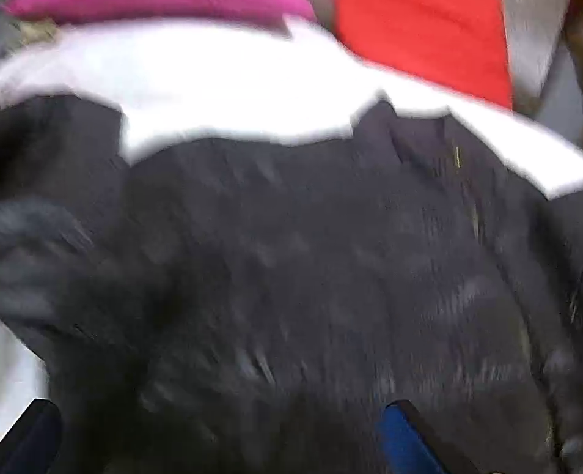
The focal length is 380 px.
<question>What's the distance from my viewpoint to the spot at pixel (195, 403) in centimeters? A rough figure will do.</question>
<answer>13cm</answer>
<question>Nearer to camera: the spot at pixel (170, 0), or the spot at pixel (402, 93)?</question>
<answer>the spot at pixel (170, 0)</answer>
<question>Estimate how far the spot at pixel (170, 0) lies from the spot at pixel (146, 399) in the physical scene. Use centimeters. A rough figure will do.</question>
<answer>46cm</answer>
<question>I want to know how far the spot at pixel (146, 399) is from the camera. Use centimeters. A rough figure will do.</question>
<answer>12cm</answer>
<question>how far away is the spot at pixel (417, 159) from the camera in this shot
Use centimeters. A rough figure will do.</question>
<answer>31cm</answer>
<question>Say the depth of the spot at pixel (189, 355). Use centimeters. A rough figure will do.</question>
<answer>14cm</answer>
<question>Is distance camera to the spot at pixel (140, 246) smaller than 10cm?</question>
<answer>no</answer>
